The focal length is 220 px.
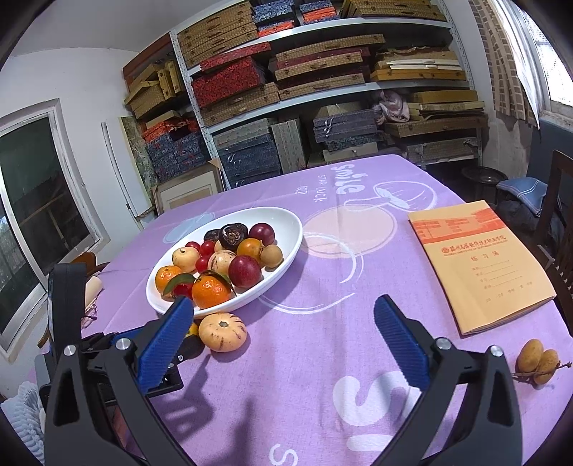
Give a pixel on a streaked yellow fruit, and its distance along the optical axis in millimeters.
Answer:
(222,332), 188 millimeters

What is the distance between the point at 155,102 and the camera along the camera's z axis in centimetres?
125.7

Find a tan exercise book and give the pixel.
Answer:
(480,272)

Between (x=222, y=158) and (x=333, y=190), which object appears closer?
(x=333, y=190)

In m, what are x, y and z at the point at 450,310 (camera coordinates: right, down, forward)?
(0.159, 0.071, 0.155)

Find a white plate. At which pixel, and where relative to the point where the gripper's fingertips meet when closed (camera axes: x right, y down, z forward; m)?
[287, 224], offset (0.005, -0.054, 0.214)

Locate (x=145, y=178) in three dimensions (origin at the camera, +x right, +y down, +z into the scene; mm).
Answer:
(-1123, -467, 1495)

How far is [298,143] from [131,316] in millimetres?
1313

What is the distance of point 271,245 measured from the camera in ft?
0.924

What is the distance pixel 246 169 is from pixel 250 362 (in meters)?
1.398

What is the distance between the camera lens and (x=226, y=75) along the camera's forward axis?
3.339 feet

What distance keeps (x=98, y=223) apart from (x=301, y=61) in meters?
1.700

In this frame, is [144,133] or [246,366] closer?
[246,366]

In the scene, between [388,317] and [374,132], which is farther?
[374,132]

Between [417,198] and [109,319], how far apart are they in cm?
61.7

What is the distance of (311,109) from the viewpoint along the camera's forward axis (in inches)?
49.92

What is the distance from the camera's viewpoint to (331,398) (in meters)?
0.132

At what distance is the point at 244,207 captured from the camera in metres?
0.557

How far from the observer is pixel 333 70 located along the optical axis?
3.366 feet

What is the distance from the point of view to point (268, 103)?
116.5 cm
